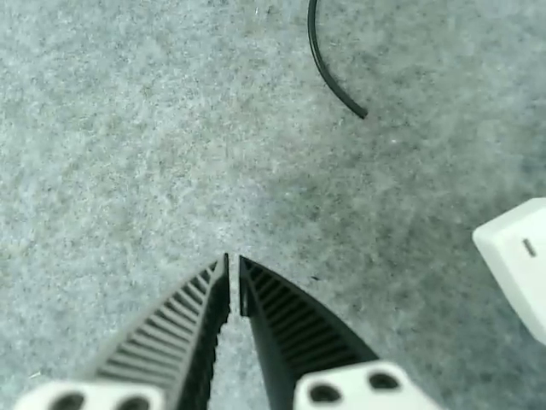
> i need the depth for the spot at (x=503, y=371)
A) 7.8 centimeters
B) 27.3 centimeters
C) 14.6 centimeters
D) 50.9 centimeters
C
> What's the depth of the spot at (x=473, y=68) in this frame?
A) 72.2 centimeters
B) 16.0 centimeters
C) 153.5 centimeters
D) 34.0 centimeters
B
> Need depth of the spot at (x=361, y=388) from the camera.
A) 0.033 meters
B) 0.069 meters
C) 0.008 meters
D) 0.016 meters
B
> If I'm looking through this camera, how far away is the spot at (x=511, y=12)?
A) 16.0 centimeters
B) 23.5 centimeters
A
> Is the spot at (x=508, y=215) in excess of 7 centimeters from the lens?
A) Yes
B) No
A
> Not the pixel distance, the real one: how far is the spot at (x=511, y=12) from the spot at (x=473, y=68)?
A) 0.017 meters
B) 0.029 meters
B
